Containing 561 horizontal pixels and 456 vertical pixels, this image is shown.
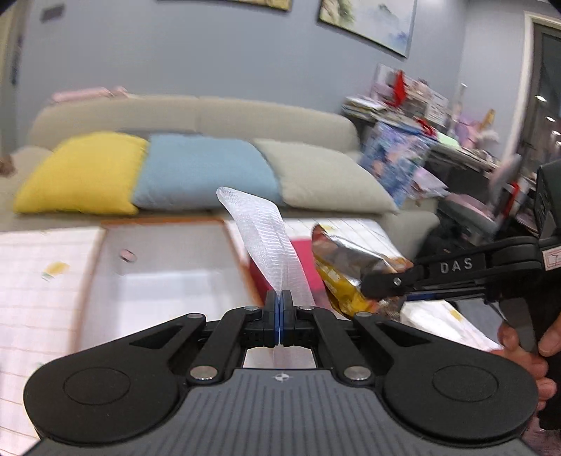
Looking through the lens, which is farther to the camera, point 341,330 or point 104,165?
point 104,165

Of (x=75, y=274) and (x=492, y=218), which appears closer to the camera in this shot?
(x=75, y=274)

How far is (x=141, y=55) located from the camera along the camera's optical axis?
1.02 m

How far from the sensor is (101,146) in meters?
0.67

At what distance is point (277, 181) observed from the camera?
0.77 metres

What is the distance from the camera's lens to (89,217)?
55.2cm

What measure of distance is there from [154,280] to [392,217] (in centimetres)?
88.2

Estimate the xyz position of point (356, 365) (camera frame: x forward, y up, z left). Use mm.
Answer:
(62, -35, -20)

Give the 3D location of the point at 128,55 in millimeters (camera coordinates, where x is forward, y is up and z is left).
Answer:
(986, 967, 829)

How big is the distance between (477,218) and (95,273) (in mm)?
1753

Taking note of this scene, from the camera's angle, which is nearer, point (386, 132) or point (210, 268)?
point (210, 268)

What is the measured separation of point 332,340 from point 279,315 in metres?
0.04

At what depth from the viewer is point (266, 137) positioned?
1322 millimetres

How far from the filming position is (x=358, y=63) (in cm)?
144.7

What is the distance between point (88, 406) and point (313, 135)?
1.53 metres

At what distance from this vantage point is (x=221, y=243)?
1.494ft

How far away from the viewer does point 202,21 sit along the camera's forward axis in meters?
1.03

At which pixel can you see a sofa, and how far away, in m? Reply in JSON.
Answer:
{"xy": [196, 112], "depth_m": 1.165}
